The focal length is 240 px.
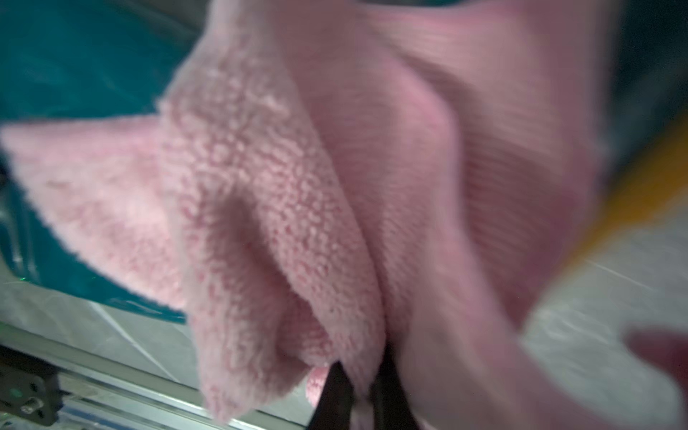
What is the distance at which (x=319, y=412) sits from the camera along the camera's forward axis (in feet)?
0.204

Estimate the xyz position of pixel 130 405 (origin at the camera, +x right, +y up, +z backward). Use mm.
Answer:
(-201, -166, -220)

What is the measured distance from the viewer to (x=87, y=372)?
211 millimetres

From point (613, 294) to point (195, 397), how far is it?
31.1 cm

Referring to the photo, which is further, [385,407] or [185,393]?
[185,393]

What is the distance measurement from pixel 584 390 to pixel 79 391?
41.1 cm

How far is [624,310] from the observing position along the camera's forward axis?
139mm

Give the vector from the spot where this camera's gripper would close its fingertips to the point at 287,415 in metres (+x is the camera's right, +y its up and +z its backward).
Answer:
(-0.054, -0.112, -0.110)

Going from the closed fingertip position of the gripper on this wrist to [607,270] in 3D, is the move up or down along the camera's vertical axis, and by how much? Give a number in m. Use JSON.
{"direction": "up", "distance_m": 0.020}

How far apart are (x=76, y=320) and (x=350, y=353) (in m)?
0.256

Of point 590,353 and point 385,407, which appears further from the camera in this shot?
point 590,353

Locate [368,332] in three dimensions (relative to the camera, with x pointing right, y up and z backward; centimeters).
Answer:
(0.5, -3.3, -7.0)

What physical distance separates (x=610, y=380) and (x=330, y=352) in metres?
0.202

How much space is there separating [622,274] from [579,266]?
2.3 centimetres

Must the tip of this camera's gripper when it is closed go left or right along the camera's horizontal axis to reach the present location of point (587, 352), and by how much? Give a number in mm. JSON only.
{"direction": "right", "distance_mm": 148}

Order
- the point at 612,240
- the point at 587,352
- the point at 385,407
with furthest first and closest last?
the point at 587,352 > the point at 612,240 > the point at 385,407

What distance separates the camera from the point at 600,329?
144 millimetres

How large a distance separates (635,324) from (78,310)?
0.384 m

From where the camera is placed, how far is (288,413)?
203 millimetres

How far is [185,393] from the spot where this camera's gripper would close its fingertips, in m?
0.207

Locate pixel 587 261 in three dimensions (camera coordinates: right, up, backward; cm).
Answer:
(13.0, -2.6, -13.1)

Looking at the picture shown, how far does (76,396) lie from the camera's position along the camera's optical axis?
0.224m

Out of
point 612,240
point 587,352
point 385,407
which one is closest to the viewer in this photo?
point 385,407

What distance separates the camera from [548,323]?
0.481 ft

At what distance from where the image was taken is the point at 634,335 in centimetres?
14.3

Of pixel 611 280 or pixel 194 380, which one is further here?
pixel 194 380

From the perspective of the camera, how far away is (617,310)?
13.9cm
